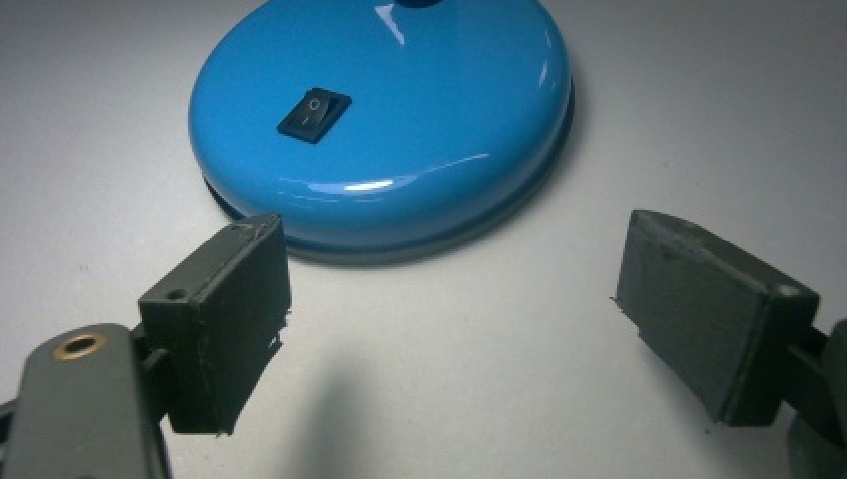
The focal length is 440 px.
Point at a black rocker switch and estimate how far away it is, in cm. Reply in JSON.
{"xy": [312, 112], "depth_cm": 13.6}
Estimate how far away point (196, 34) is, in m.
0.214
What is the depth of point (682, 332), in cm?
8.0
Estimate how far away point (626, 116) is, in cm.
15.5
